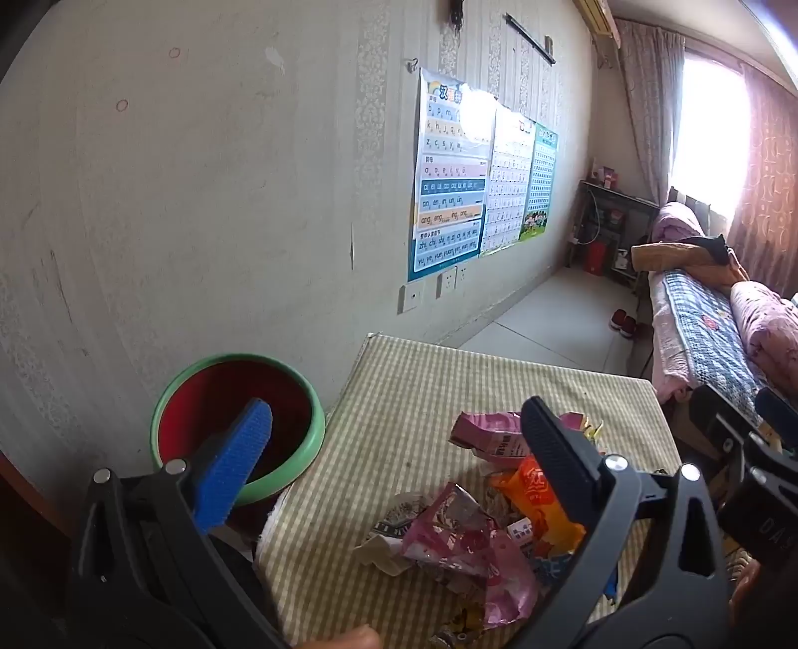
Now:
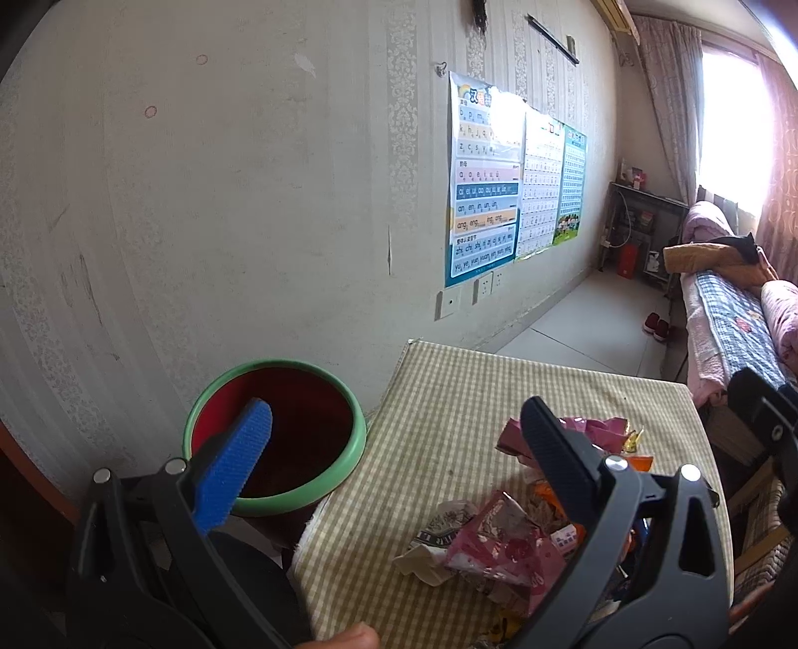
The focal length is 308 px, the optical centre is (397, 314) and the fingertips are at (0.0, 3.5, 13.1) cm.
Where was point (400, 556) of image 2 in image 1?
[359, 546]
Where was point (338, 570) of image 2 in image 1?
[301, 560]
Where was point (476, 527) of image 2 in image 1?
[430, 518]
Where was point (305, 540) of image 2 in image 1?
[268, 531]
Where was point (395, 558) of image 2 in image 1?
[354, 549]
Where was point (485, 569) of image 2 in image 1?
[440, 559]
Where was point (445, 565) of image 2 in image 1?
[402, 555]
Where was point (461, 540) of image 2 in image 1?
[416, 531]
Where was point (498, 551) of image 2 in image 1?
[454, 542]
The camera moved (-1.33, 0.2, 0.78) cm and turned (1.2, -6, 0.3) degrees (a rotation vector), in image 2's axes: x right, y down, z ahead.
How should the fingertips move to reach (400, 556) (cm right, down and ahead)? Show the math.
In image 1: (359, 546)
Lens distortion: too large to triangulate
Depth ≈ 20.8 cm
Right of the camera ≈ 0.3 cm
Down from the camera ≈ 21.2 cm
Offset = (right, down, depth) - fingertips = (0.3, 21.2, 20.8) - (0.0, 3.5, 13.1) = (0.3, 17.7, 7.7) cm
Is that point where the fingertips would close? no
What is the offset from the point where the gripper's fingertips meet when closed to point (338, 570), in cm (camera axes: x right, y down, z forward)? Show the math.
In image 1: (301, 560)
Lens distortion: too large to triangulate
Depth ≈ 20.6 cm
Right of the camera ≈ -5.4 cm
Down from the camera ≈ 23.6 cm
Offset = (right, down, depth) - fingertips = (-5.4, 23.6, 20.6) - (0.0, 3.5, 13.1) = (-5.4, 20.1, 7.5) cm
Is that point where the fingertips would close? no
